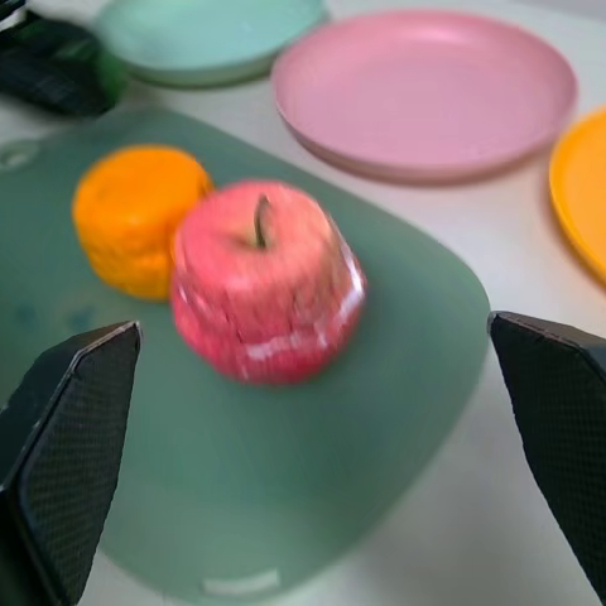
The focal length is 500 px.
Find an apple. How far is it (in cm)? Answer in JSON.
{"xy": [263, 277], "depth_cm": 17.1}
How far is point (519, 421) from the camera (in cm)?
9.2
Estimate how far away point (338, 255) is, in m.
0.180
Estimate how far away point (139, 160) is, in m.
0.231
